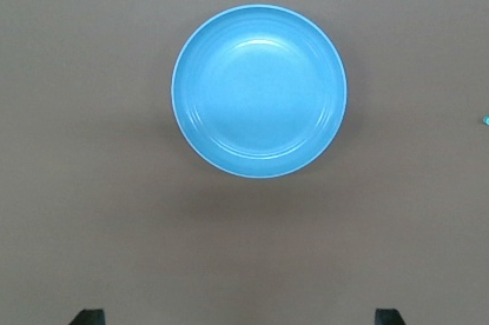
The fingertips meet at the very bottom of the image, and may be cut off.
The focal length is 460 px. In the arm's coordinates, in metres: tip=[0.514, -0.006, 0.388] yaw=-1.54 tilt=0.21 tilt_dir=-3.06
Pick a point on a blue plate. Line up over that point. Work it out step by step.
Blue plate: pixel (259, 87)
Where the gripper would land: (256, 100)
Gap right in the image ~ 0.004 m
Gap up in the image ~ 0.015 m
Image right, in the arm's axes = (cos(yaw), sin(yaw)) = (cos(-1.54), sin(-1.54)) = (0.031, -1.000)
Image up, in the arm's axes = (-sin(yaw), cos(yaw)) = (1.000, 0.031)
Move = gap right * image right + gap up * image up = 0.004 * (0.031, -1.000) + 0.015 * (1.000, 0.031) = (0.015, -0.004) m
Goal = tip + move = (0.514, -0.006) + (0.015, -0.004) = (0.529, -0.010) m
Length of the move = sqrt(0.015**2 + (-0.004)**2) = 0.016 m
Lined up before the move (within 0.02 m)? 0.016 < 0.02, so yes
